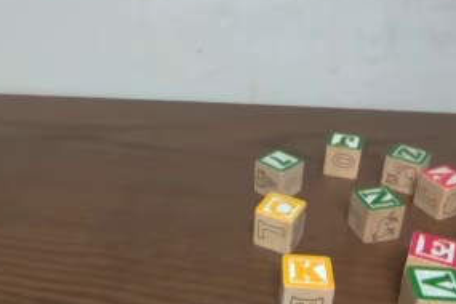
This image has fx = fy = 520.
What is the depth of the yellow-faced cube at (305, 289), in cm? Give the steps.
Actual size ≈ 3.1 cm
Opposite edges: (280, 289), (333, 289)
Size in pixels = 333 - 280 = 53 px
Distance from the camera = focal length × actual size / size in pixels = 520 × 3.1 / 53 = 30.4 cm
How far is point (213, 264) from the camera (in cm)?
37.0
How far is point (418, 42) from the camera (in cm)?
55.2
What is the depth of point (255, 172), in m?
0.481
